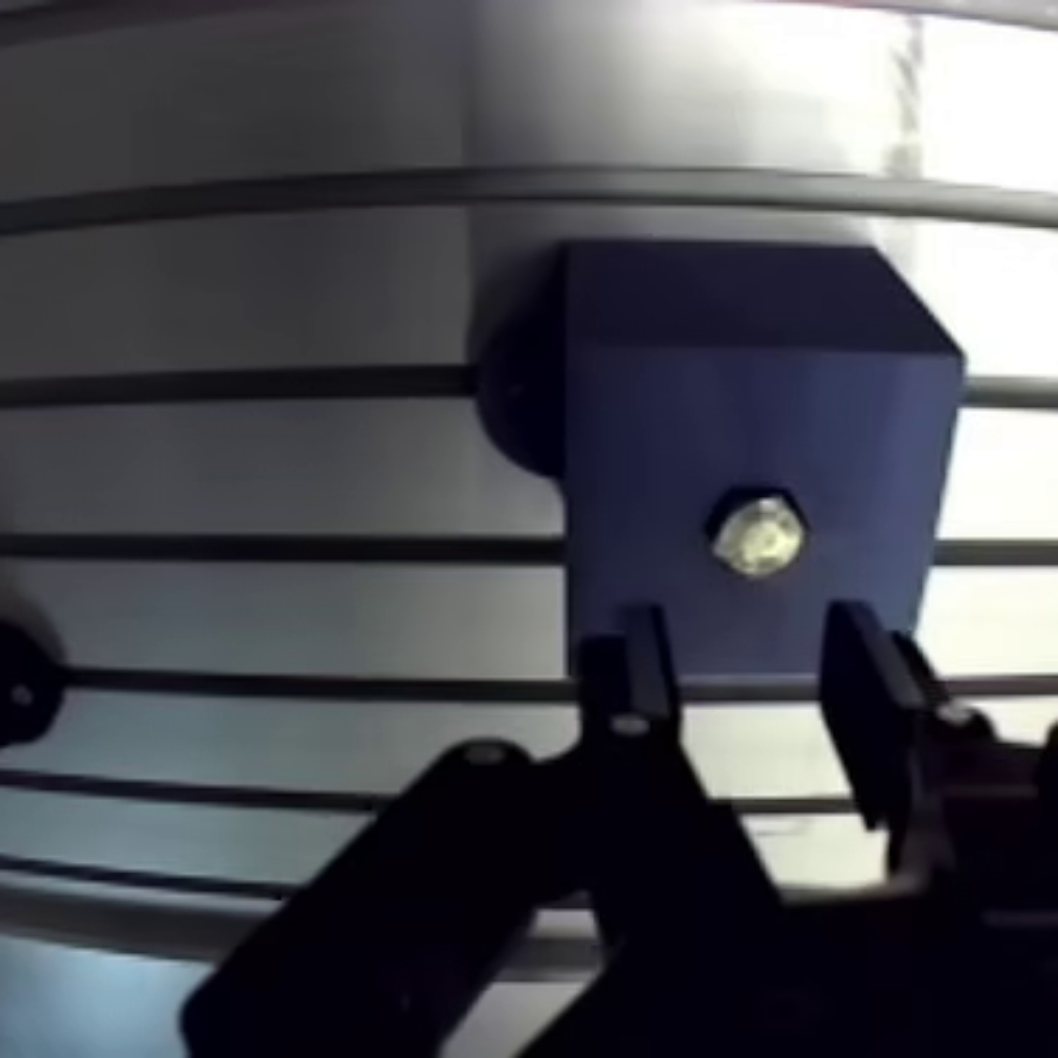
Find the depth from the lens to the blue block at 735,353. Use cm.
Somewhere near 19 cm.
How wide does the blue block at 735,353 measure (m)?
0.07 m or so.
